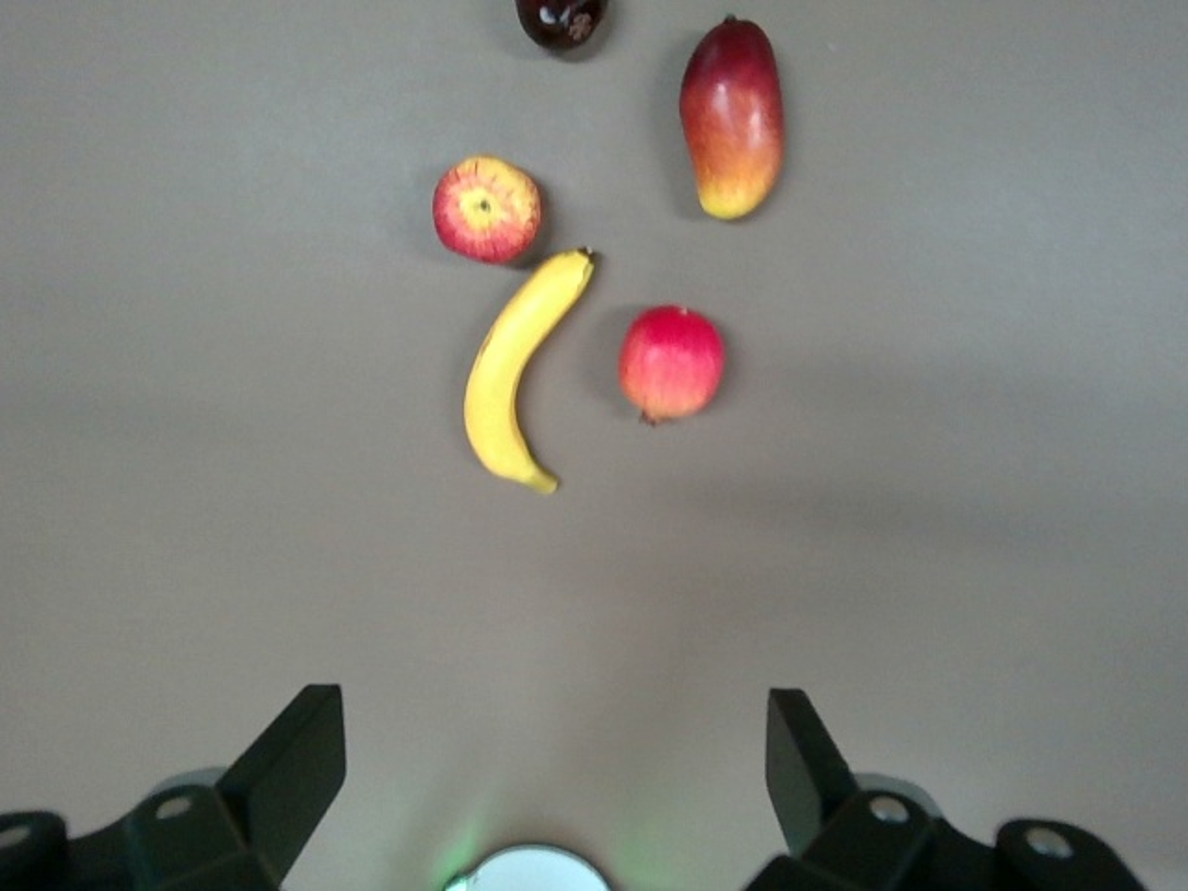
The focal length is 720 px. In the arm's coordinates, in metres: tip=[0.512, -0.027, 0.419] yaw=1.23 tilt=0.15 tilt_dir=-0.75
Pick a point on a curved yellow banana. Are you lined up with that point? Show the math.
Curved yellow banana: pixel (542, 301)
Spot straight below the gripper: (619, 410)
Gap right in the picture ≈ -0.052 m
Gap up in the picture ≈ 0.087 m
Picture right, in the arm's axes = (cos(yaw), sin(yaw)) = (cos(1.23), sin(1.23)) = (0.334, 0.942)
Picture up, in the arm's axes = (-sin(yaw), cos(yaw)) = (-0.942, 0.334)
Move = gap right × picture right + gap up × picture up = -0.052 × (0.334, 0.942) + 0.087 × (-0.942, 0.334) = (-0.099, -0.020) m
New position = tip + move = (0.512, -0.027) + (-0.099, -0.020) = (0.413, -0.047) m
Length of the move = √((-0.099)² + (-0.020)²) = 0.101 m
Lined up (within 0.02 m)? 0.101 ≥ 0.02, so no
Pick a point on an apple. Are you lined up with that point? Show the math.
Apple: pixel (485, 199)
Spot straight below the gripper: (619, 410)
Gap right in the picture ≈ -0.085 m
Gap up in the picture ≈ 0.155 m
Picture right, in the arm's axes = (cos(yaw), sin(yaw)) = (cos(1.23), sin(1.23)) = (0.334, 0.942)
Picture up, in the arm's axes = (-sin(yaw), cos(yaw)) = (-0.942, 0.334)
Move = gap right × picture right + gap up × picture up = -0.085 × (0.334, 0.942) + 0.155 × (-0.942, 0.334) = (-0.174, -0.028) m
New position = tip + move = (0.512, -0.027) + (-0.174, -0.028) = (0.338, -0.055) m
Length of the move = √((-0.174)² + (-0.028)²) = 0.176 m
Lined up (within 0.02 m)? 0.176 ≥ 0.02, so no
